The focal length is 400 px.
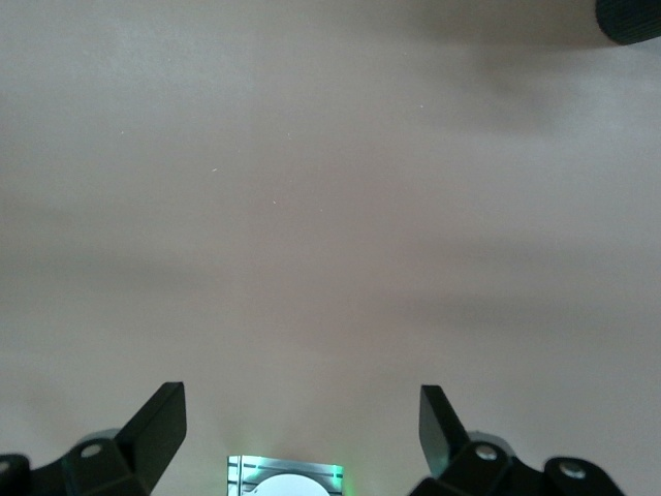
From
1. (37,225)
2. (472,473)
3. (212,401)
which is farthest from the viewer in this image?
(212,401)

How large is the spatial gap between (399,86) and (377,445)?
548 millimetres

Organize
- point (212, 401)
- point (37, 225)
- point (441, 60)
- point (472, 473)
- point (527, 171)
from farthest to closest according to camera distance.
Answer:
point (212, 401) → point (37, 225) → point (527, 171) → point (441, 60) → point (472, 473)

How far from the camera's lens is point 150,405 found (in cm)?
12.9

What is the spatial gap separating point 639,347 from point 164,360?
28.26 inches

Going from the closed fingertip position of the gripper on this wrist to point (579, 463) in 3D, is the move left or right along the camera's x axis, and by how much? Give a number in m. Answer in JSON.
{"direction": "right", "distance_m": 0.071}

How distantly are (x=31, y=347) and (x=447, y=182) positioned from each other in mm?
681

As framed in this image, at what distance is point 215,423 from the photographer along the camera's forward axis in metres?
0.65

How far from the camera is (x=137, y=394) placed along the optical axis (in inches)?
25.25

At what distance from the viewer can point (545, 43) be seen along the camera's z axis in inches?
18.84

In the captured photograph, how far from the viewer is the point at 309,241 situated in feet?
1.84

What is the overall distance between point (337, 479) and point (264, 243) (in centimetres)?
42.8

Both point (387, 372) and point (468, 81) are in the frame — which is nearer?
point (468, 81)

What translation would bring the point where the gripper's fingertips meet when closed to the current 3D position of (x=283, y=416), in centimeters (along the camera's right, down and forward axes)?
(-6.9, 21.0, 47.9)

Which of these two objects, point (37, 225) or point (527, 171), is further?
point (37, 225)

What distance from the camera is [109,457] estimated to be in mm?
105

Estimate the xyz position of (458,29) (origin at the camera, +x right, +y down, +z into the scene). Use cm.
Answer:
(15.1, -26.5, 47.8)

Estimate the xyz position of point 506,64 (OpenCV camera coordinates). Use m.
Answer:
(0.213, -0.227, 0.487)

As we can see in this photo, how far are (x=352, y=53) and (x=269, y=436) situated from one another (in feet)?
1.93

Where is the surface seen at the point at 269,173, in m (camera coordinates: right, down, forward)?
(-0.086, -0.102, 0.535)

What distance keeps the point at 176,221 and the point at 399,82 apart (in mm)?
352

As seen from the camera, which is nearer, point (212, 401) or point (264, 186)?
point (264, 186)

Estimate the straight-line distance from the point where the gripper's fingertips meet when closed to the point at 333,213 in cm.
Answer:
39.9

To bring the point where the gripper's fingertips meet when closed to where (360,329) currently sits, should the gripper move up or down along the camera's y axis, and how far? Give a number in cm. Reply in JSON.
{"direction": "down", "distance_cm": 5.8}

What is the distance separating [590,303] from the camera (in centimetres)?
56.9

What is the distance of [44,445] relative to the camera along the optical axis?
2.224 ft

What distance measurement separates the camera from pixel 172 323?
0.60 metres
